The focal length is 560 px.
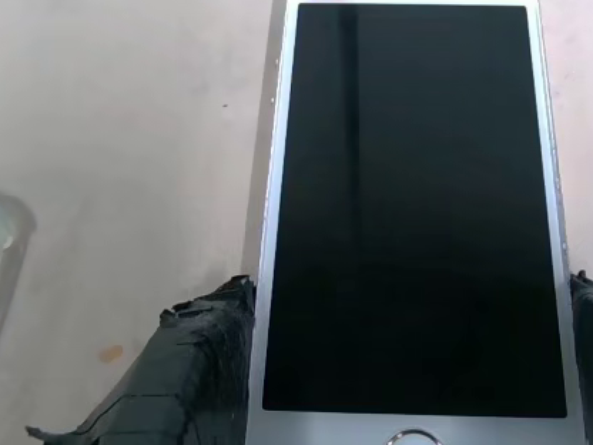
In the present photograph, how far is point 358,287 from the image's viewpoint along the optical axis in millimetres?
98

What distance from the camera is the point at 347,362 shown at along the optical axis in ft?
0.303

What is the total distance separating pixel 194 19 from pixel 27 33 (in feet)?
0.132

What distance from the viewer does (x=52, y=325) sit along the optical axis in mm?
111

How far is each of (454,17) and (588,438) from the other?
0.089m

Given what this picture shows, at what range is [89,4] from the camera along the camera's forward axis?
5.81 inches

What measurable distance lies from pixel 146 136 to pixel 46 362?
2.04 inches

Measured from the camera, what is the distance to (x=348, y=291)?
0.320ft

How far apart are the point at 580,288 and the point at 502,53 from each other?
0.176 ft

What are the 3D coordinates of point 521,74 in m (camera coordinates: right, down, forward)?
(0.046, -0.030, 0.114)

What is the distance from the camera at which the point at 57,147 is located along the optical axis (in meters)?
0.130

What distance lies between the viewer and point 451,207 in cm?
10.2

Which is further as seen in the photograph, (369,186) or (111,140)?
(111,140)

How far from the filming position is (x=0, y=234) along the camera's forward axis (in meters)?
0.119

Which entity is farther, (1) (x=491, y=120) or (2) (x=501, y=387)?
(1) (x=491, y=120)

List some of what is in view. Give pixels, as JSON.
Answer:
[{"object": "white black-screened smartphone", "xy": [414, 223]}]

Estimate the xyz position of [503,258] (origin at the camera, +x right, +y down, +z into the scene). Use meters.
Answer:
(0.037, 0.006, 0.097)
